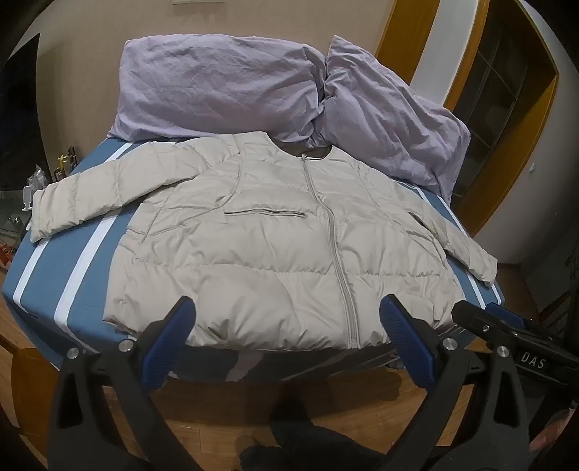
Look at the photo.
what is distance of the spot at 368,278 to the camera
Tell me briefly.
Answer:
29 cm, roughly.
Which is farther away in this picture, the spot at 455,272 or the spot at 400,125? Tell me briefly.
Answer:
That's the spot at 400,125.
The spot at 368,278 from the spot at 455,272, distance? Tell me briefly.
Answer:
roughly 29 cm
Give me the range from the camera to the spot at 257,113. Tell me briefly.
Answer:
Roughly 50 cm from the viewpoint.
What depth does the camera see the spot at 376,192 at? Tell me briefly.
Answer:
It's 49 cm away.
